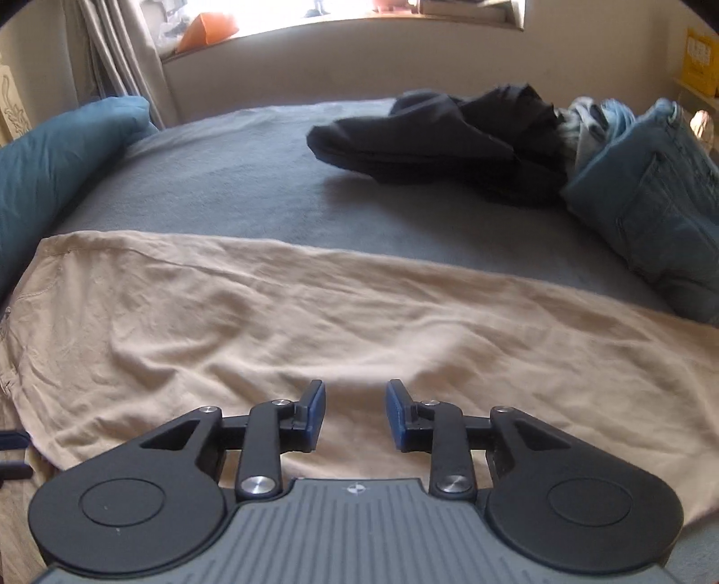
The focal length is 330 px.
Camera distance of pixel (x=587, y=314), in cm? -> approximately 21.4 cm
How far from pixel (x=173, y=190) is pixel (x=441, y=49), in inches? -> approximately 40.6 in
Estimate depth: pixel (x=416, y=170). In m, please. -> approximately 0.309 m
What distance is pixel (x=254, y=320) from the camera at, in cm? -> approximately 23.7 cm
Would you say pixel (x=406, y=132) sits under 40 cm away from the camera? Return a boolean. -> true
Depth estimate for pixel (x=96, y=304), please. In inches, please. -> approximately 10.2 in
